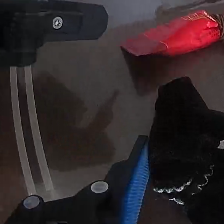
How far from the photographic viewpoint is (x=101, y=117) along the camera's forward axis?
5.83 inches

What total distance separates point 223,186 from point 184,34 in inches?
3.60

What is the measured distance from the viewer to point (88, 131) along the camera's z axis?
0.479ft

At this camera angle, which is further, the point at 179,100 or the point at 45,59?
the point at 45,59

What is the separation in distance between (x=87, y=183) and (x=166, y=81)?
0.270 ft

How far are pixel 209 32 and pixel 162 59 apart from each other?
0.124 ft

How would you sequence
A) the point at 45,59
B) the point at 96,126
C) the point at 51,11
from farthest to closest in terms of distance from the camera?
the point at 45,59
the point at 96,126
the point at 51,11

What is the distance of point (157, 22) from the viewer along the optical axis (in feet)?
0.553

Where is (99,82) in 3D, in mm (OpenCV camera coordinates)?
(-9, -19, 156)

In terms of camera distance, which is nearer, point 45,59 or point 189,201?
point 189,201

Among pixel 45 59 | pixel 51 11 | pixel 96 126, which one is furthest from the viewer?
pixel 45 59

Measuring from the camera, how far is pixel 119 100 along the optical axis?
0.492 ft

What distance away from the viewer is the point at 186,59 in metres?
0.154

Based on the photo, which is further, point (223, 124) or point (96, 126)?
point (96, 126)

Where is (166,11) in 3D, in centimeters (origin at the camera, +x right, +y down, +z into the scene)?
(4.0, -8.0, 17.1)

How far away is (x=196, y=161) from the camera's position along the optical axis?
9.4cm

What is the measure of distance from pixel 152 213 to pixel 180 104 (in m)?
0.065

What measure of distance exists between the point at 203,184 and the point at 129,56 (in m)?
0.100

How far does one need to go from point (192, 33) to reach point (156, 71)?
3.6 centimetres

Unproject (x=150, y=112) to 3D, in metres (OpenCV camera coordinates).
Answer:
(0.024, 0.000, 0.145)

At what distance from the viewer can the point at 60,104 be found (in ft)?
0.508

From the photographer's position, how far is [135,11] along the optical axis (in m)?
0.175

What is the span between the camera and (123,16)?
6.85 inches
